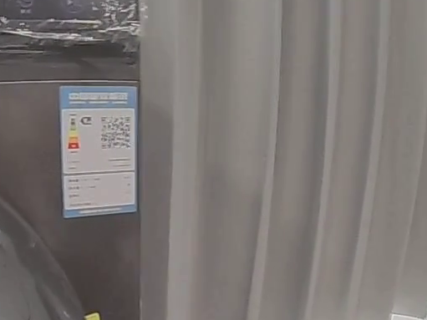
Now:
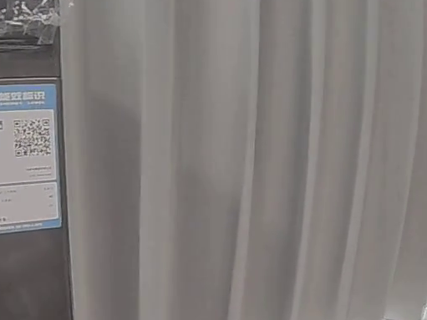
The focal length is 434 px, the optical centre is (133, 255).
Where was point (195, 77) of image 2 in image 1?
[221, 80]
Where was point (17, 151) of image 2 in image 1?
[103, 144]
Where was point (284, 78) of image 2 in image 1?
[302, 82]
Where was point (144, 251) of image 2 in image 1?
[173, 244]
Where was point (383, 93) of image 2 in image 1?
[393, 97]
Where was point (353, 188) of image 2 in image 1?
[365, 187]
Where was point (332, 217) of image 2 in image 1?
[345, 214]
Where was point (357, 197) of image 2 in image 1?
[368, 195]
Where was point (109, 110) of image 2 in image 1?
[143, 110]
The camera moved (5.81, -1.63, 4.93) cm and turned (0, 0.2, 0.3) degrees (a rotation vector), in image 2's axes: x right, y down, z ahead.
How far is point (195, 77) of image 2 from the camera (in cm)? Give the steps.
Same point in image 1: (221, 80)
Lens distortion: too large to triangulate
Depth by eye ≈ 83.9 cm
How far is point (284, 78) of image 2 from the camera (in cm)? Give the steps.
Same point in image 1: (302, 82)
Lens distortion: too large to triangulate
Depth by eye ≈ 88.8 cm
